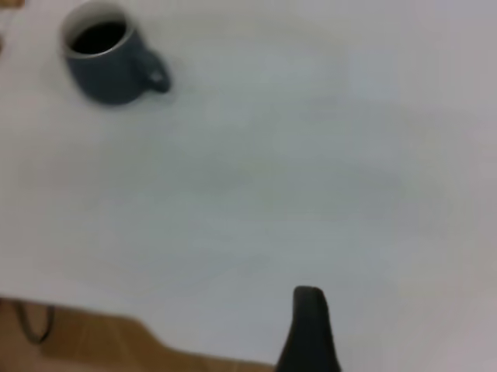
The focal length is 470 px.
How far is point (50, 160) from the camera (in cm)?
55.5
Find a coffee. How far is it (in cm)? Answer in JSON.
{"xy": [97, 39], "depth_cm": 55.7}
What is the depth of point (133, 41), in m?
0.52
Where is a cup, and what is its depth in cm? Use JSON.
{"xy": [112, 66], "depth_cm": 51.3}
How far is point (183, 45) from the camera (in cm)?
62.0
